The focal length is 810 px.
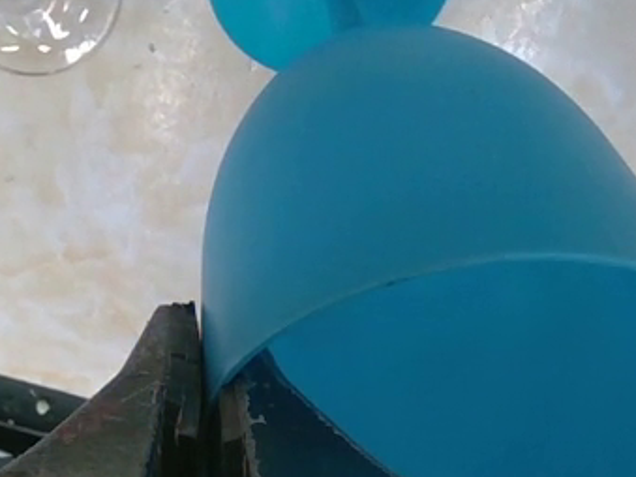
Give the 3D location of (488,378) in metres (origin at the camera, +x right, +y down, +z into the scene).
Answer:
(0.032, 0.026, 0.159)

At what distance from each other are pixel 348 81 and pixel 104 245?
20.2 centimetres

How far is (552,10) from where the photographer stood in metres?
0.272

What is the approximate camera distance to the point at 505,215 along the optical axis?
0.103m

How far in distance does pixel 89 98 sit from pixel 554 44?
6.40 inches

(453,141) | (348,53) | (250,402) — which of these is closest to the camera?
(250,402)

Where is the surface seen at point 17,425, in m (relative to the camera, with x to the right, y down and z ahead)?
(-0.137, 0.085, 0.359)

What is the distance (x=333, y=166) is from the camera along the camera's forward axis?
117 mm

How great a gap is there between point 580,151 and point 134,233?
0.719ft

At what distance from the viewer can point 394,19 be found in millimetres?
245

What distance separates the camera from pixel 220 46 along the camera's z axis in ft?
0.917

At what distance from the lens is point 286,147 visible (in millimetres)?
128

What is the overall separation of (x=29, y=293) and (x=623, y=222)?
0.268m

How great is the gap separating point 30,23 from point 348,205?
8.33 inches

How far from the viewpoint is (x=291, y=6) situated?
0.796 feet

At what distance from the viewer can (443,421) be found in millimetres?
156

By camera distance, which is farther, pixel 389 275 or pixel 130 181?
pixel 130 181

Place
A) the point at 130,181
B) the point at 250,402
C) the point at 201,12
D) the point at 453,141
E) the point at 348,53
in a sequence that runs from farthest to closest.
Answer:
the point at 130,181 → the point at 201,12 → the point at 348,53 → the point at 453,141 → the point at 250,402

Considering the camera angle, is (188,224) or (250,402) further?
(188,224)

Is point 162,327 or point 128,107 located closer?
point 162,327

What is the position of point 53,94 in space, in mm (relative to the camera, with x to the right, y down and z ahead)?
(-98, -53, 289)

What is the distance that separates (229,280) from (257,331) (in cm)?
1.5

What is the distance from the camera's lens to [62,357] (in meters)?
0.337
